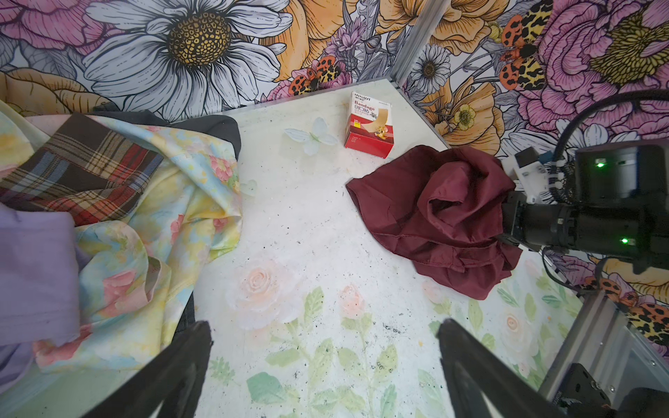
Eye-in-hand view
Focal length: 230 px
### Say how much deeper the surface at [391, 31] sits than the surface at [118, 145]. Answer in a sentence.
The distance from the camera to the surface at [391, 31] exceeds that to the surface at [118, 145] by 32.4 centimeters.

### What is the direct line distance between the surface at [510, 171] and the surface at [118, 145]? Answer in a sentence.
From the surface at [510, 171] to the surface at [118, 145] it is 56.0 centimeters.

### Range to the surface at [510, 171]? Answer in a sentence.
From the lens, the surface at [510, 171] is about 37.4 centimeters away.

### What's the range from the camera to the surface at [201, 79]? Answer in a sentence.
In camera coordinates, the surface at [201, 79] has a depth of 44.3 centimeters.

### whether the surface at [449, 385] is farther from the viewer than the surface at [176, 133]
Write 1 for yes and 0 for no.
0

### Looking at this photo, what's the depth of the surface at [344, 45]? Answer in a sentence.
The camera is separated from the surface at [344, 45] by 56.4 centimeters.

